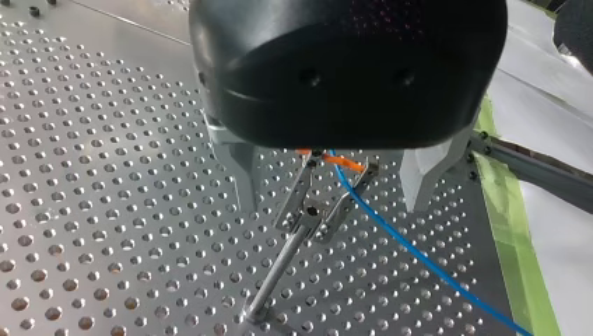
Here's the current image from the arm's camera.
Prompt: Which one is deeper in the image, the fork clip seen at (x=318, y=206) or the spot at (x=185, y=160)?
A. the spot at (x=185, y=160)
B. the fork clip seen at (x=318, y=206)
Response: A

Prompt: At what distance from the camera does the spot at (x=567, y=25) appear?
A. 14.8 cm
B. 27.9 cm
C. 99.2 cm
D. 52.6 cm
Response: C

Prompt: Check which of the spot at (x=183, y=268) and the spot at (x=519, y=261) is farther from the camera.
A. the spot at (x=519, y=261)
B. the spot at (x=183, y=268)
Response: A

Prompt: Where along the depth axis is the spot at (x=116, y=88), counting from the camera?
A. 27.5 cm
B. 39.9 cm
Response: B

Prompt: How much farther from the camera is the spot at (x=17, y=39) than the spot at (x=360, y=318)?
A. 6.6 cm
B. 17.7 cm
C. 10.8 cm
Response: A

